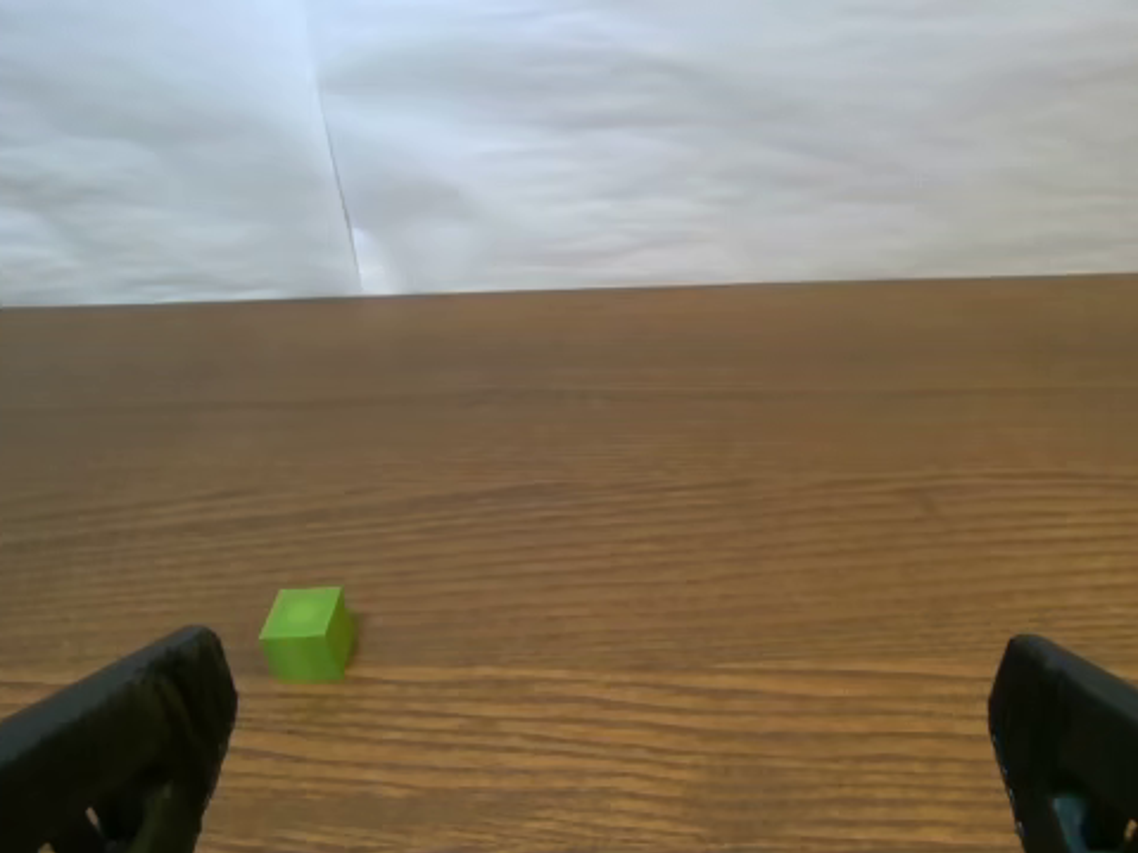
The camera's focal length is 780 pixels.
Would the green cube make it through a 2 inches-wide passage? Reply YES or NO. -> YES.
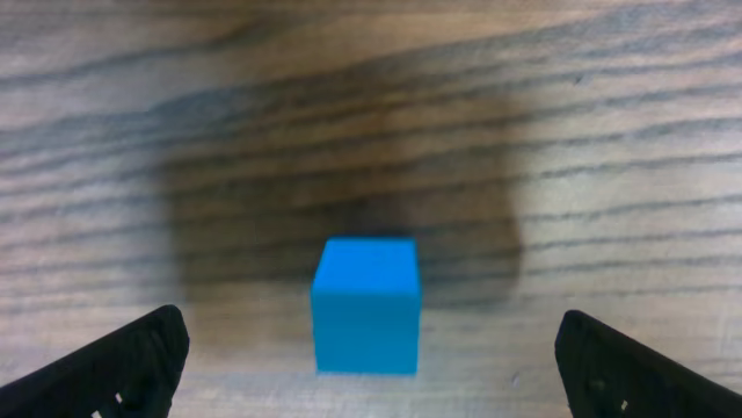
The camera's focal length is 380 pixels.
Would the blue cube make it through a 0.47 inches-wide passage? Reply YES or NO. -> NO.
